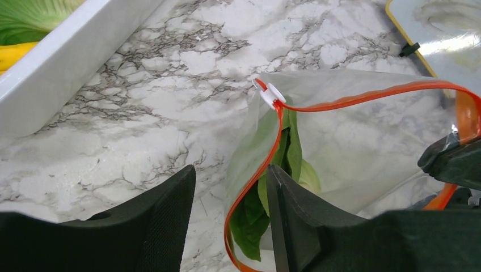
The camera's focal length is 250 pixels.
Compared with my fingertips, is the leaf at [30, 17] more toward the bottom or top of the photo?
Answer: The leaf at [30, 17] is closer to the top edge than the fingertips.
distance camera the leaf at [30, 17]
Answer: Its depth is about 25.4cm.
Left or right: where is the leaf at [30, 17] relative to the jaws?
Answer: From what I can see, left.
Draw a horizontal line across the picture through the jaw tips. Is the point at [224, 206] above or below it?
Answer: The point at [224, 206] appears below the jaw tips in the picture.
